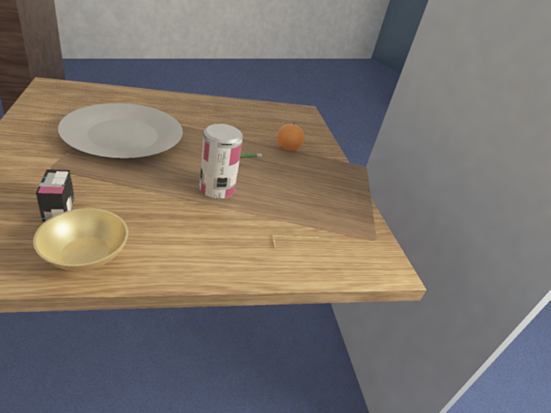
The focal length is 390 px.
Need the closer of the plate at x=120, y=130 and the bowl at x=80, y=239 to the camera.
the bowl

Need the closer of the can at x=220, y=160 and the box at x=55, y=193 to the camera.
the box

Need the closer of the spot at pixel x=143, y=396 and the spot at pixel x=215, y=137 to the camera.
the spot at pixel x=215, y=137

